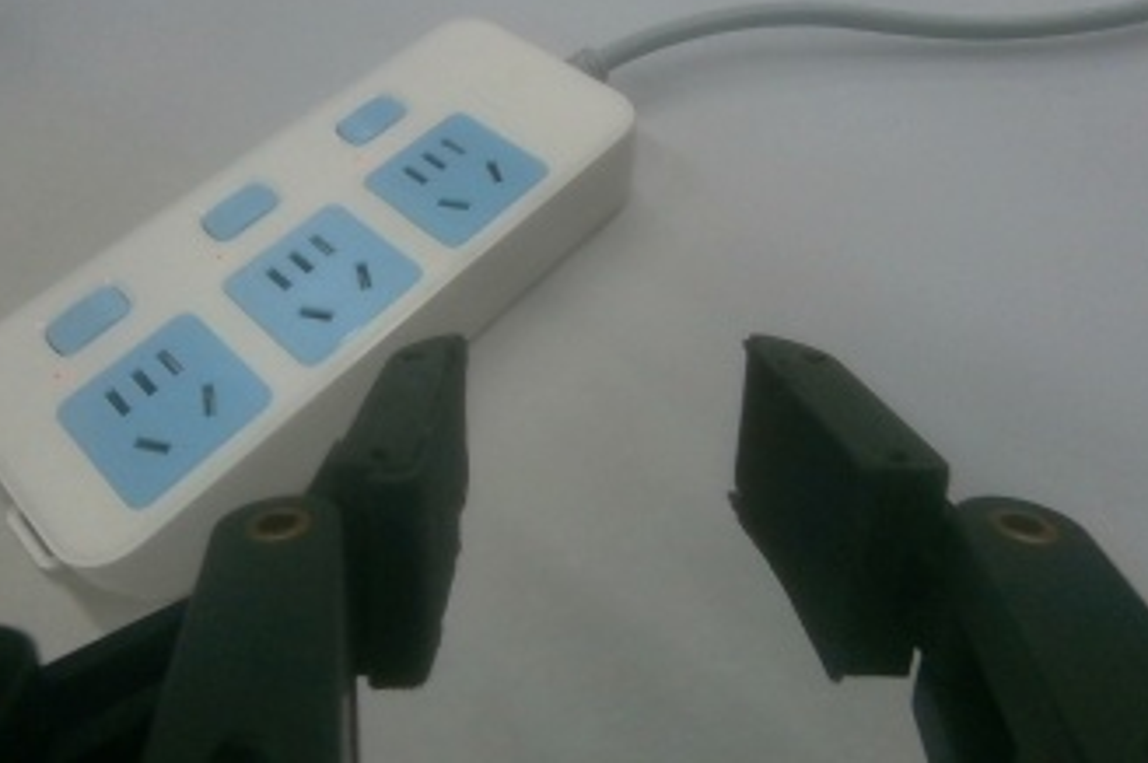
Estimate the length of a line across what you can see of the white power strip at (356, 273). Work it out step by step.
True size ~ 16.7 cm
Endpoints: (11, 511), (616, 95)
Size in pixels = sqrt((616 - 11)**2 + (511 - 95)**2) = 734 px
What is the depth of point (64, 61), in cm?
26.2
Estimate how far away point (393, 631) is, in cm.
7.5
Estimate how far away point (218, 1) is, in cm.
27.6
